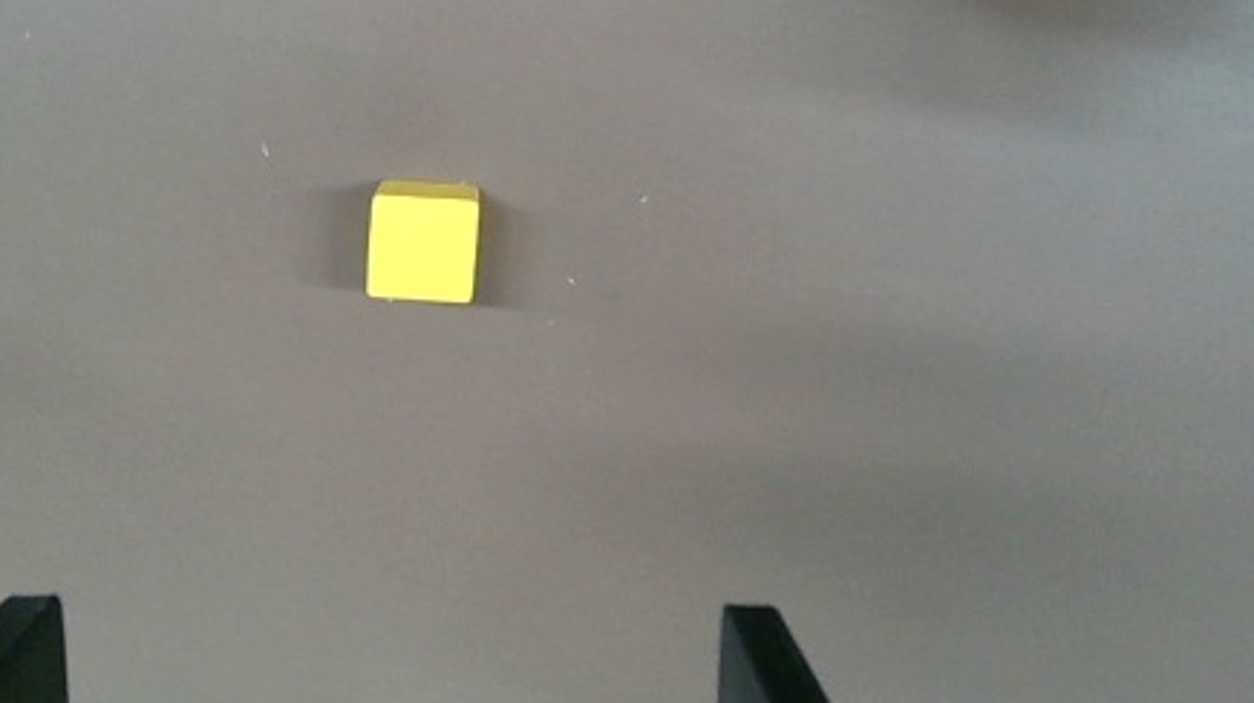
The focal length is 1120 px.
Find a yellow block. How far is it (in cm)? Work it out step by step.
Location: (422, 229)
Endpoints: (419, 301), (426, 183)
Apparent size = sqrt((426 - 419)^2 + (301 - 183)^2) = 118 px
True size: about 5.6 cm
Depth = focal length * true size / apparent size = 1120 * 5.6 / 118 = 53.2 cm
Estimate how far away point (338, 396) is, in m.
0.586
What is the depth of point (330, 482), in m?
0.595
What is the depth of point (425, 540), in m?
0.600
